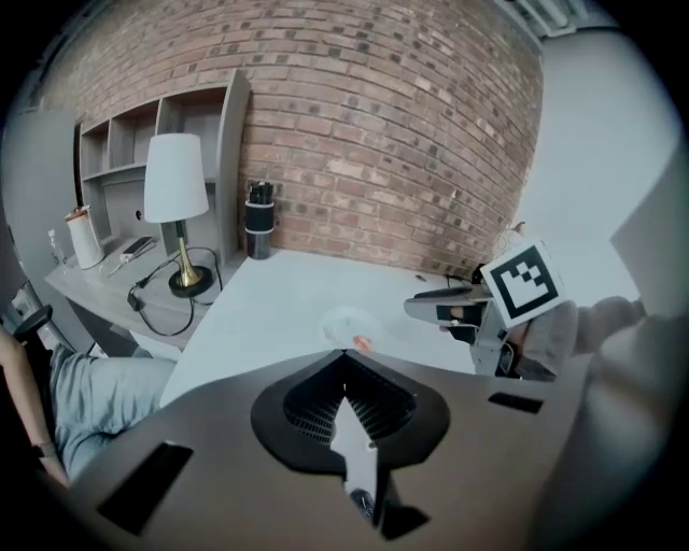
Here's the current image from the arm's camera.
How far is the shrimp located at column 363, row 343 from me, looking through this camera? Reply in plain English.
Somewhere near 0.337 m.
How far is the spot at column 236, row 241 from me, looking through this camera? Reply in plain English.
Somewhere near 0.552 m.
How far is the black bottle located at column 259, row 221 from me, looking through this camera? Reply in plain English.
Somewhere near 0.450 m.
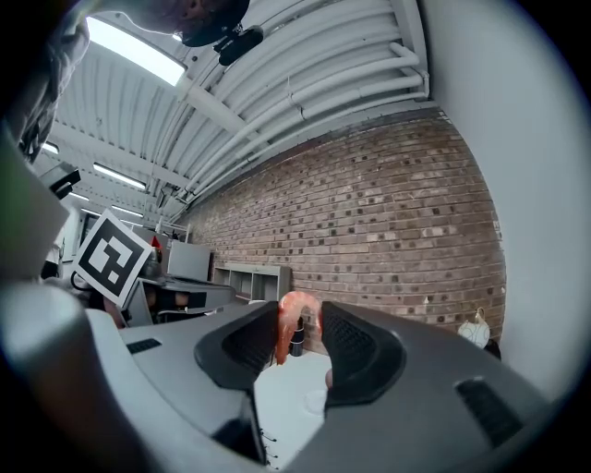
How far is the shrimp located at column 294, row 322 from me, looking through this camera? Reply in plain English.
Somewhere near 0.105 m.
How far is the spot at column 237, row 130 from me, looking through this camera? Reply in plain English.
Somewhere near 1.246 m.
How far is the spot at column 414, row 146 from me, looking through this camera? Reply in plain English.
Somewhere near 0.700 m.
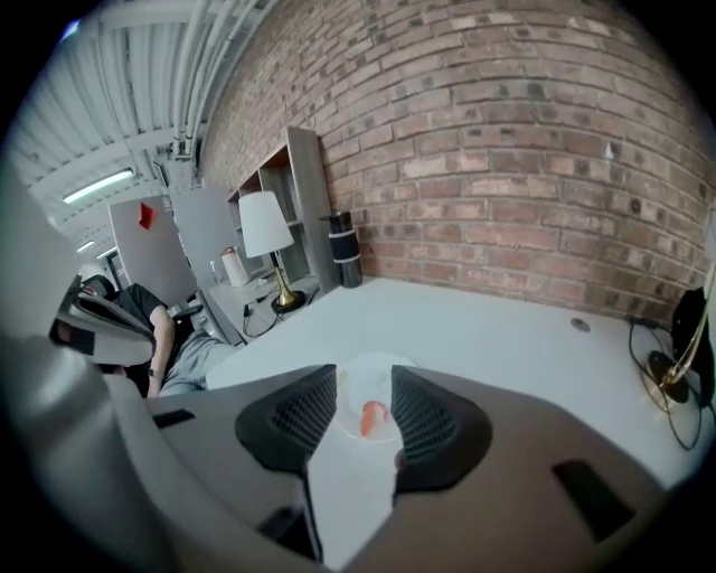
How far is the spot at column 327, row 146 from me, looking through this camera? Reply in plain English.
Somewhere near 0.508 m.
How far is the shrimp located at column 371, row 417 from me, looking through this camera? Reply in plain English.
Somewhere near 0.194 m.
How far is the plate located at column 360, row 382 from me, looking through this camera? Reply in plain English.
Somewhere near 0.253 m.
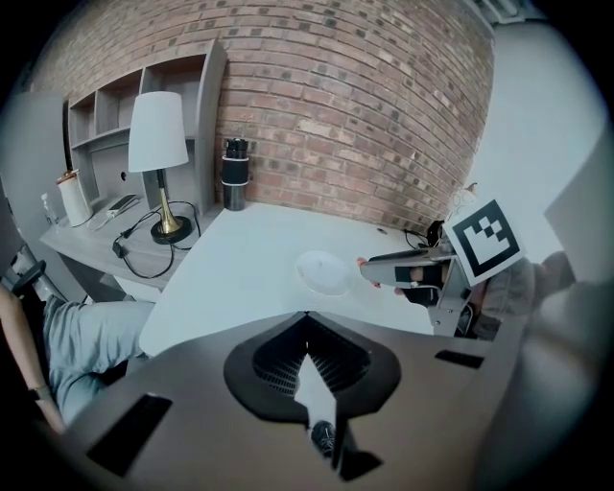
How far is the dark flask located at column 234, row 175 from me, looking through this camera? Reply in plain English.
Somewhere near 0.419 m.
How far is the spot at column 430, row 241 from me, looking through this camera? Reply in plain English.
Somewhere near 0.696 m.
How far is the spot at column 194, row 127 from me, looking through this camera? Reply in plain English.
Somewhere near 0.292 m.
